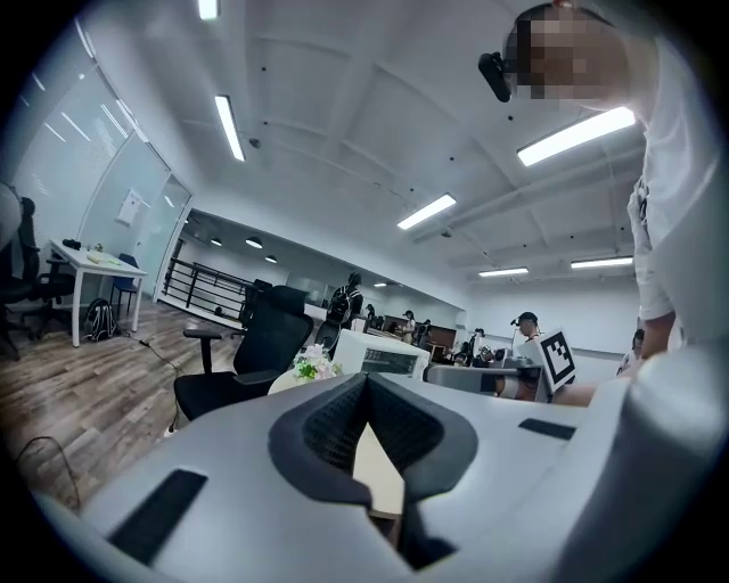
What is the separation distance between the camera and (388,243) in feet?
13.971

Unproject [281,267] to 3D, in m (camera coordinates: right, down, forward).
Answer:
(-2.287, -0.675, 4.464)

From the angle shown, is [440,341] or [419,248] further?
[440,341]

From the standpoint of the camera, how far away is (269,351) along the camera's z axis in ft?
3.237

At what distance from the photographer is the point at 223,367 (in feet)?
5.504

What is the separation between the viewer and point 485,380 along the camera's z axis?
0.507 ft

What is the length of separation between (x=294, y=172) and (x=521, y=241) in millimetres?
5158

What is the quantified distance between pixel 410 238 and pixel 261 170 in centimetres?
405.7

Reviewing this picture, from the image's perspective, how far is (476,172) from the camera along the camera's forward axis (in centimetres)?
213.1

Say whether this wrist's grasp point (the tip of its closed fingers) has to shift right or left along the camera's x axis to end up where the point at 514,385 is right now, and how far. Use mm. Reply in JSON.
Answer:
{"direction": "right", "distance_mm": 162}

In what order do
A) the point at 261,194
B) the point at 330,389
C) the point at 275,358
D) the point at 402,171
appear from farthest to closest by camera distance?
the point at 261,194, the point at 402,171, the point at 275,358, the point at 330,389

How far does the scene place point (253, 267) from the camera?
420.4 cm

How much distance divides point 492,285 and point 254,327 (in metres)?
6.060

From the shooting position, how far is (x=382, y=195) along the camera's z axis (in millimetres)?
3387

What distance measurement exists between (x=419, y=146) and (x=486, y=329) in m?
5.027

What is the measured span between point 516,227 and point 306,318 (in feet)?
13.123

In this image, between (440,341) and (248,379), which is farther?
(440,341)

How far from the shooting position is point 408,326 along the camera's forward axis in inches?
186.46

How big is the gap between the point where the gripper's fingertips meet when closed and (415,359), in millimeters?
799

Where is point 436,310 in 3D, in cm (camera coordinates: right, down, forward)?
(258.9, 68.2, 585.1)

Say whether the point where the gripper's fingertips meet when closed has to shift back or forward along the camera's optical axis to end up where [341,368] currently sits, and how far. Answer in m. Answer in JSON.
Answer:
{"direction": "forward", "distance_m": 0.586}

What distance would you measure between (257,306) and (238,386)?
70.9cm

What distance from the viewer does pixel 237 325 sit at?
2.718 m

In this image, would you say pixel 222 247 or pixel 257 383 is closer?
pixel 257 383

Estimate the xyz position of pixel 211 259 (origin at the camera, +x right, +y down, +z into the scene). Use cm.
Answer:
(-419.1, -88.6, 373.8)

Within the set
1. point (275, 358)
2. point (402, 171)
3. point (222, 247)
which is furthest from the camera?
point (222, 247)

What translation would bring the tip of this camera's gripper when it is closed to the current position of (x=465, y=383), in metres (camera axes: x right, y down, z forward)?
(0.103, 0.048, 0.050)
